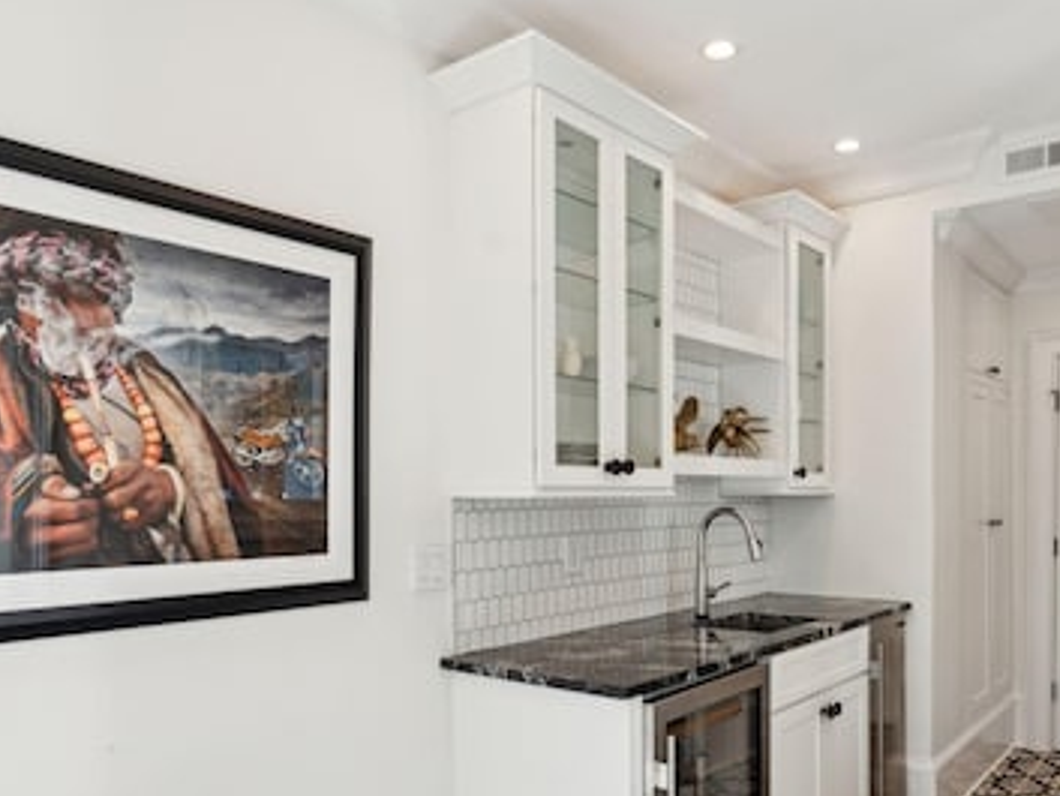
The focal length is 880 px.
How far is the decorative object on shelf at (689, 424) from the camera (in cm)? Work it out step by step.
Opposite edges: (687, 395), (687, 452)
Real size ~ 22.4 cm
Size in the image = 452 - 395 = 57 px
Depth = focal length * real size / size in the image = 880 * 22.4 / 57 = 345.8 cm
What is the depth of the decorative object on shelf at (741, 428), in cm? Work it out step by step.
Opposite edges: (708, 431), (770, 431)
Real size ~ 24.9 cm
Size in the image = 770 - 708 = 62 px
Depth = focal length * real size / size in the image = 880 * 24.9 / 62 = 353.4 cm
